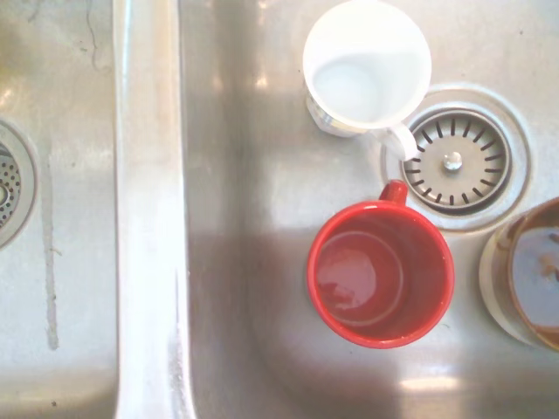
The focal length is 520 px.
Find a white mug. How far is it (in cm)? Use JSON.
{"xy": [367, 66], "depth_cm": 39.9}
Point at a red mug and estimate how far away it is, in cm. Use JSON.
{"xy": [381, 274], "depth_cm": 40.6}
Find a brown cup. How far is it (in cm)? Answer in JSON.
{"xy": [533, 274], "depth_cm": 39.6}
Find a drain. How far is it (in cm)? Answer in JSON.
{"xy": [452, 162], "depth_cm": 41.7}
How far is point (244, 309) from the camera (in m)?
0.377
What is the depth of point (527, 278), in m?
0.396
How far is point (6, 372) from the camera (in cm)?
40.1
